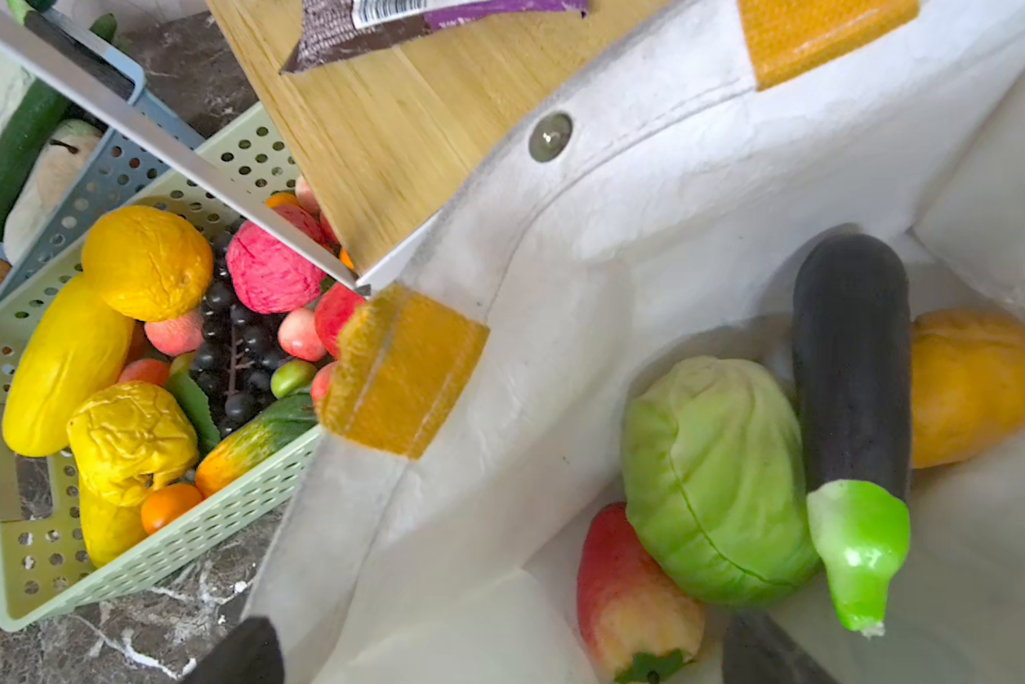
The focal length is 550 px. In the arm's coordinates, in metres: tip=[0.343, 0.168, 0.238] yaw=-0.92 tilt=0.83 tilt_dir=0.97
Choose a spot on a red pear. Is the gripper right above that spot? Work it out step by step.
Red pear: pixel (632, 601)
Where the gripper would land: (621, 561)
Offset right in the picture: about 0.003 m
Offset up in the picture: about -0.015 m
Picture right, in the arm's axes = (cos(yaw), sin(yaw)) = (cos(-0.92), sin(-0.92)) = (0.606, -0.796)
Picture up, in the arm's axes = (-sin(yaw), cos(yaw)) = (0.796, 0.606)
Move = offset right * picture right + offset up * picture up = 0.003 * (0.606, -0.796) + (-0.015) * (0.796, 0.606) = (-0.010, -0.011) m
Goal = tip + move = (0.343, 0.168) + (-0.010, -0.011) = (0.333, 0.157) m
Length of the move = sqrt((-0.010)^2 + (-0.011)^2) = 0.015 m
Lined up (within 0.02 m)? 0.015 < 0.02, so yes
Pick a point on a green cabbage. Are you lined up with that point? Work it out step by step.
Green cabbage: pixel (714, 480)
Where the gripper would land: (621, 561)
Offset right in the picture: about 0.041 m
Offset up in the picture: about 0.031 m
Picture right, in the arm's axes = (cos(yaw), sin(yaw)) = (cos(-0.92), sin(-0.92)) = (0.606, -0.796)
Picture up, in the arm's axes = (-sin(yaw), cos(yaw)) = (0.796, 0.606)
Move = offset right * picture right + offset up * picture up = 0.041 * (0.606, -0.796) + 0.031 * (0.796, 0.606) = (0.050, -0.014) m
Goal = tip + move = (0.343, 0.168) + (0.050, -0.014) = (0.393, 0.154) m
Length of the move = sqrt(0.050^2 + (-0.014)^2) = 0.052 m
Lined up (within 0.02 m)? 0.052 >= 0.02, so no
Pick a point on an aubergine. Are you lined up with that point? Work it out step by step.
Aubergine: pixel (848, 361)
Where the gripper would land: (621, 561)
Offset right in the picture: about 0.095 m
Offset up in the picture: about 0.071 m
Picture right, in the arm's axes = (cos(yaw), sin(yaw)) = (cos(-0.92), sin(-0.92)) = (0.606, -0.796)
Picture up, in the arm's axes = (-sin(yaw), cos(yaw)) = (0.796, 0.606)
Move = offset right * picture right + offset up * picture up = 0.095 * (0.606, -0.796) + 0.071 * (0.796, 0.606) = (0.114, -0.033) m
Goal = tip + move = (0.343, 0.168) + (0.114, -0.033) = (0.457, 0.135) m
Length of the move = sqrt(0.114^2 + (-0.033)^2) = 0.119 m
Lined up (within 0.02 m)? 0.119 >= 0.02, so no
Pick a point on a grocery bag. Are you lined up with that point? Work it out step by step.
Grocery bag: pixel (654, 200)
Where the gripper would land: (621, 561)
Offset right in the picture: about 0.031 m
Offset up in the picture: about 0.106 m
Picture right, in the arm's axes = (cos(yaw), sin(yaw)) = (cos(-0.92), sin(-0.92)) = (0.606, -0.796)
Picture up, in the arm's axes = (-sin(yaw), cos(yaw)) = (0.796, 0.606)
Move = offset right * picture right + offset up * picture up = 0.031 * (0.606, -0.796) + 0.106 * (0.796, 0.606) = (0.103, 0.040) m
Goal = tip + move = (0.343, 0.168) + (0.103, 0.040) = (0.446, 0.208) m
Length of the move = sqrt(0.103^2 + 0.040^2) = 0.110 m
Lined up (within 0.02 m)? 0.110 >= 0.02, so no
